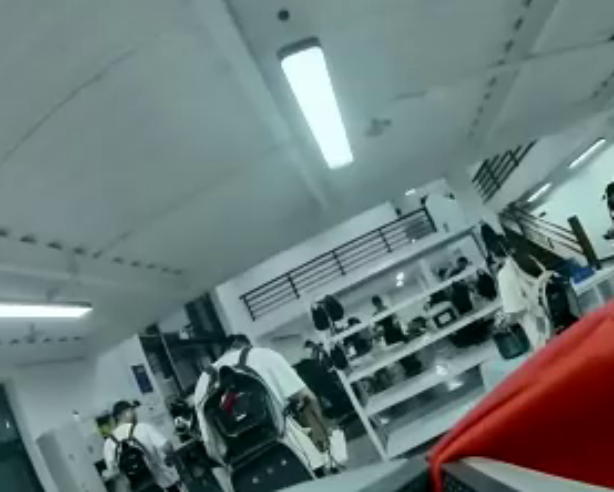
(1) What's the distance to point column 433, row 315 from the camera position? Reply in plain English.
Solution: It's 3.09 metres away.
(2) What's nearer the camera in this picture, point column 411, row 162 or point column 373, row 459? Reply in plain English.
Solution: Point column 373, row 459 is closer to the camera.
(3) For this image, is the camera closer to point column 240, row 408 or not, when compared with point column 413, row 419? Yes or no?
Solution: yes
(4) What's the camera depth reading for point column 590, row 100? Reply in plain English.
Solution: Roughly 3.32 metres from the viewpoint.
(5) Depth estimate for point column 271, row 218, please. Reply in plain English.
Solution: I'd estimate 3.70 metres.
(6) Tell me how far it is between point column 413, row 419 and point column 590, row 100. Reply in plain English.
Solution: It's about 4.83 metres.
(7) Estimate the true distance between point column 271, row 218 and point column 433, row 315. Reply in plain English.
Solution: Approximately 1.97 metres.
